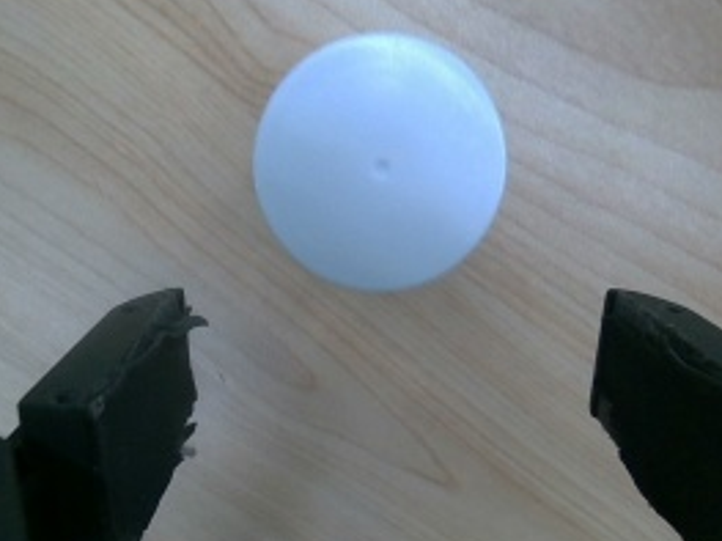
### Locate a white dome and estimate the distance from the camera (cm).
(380, 160), 9.4 cm

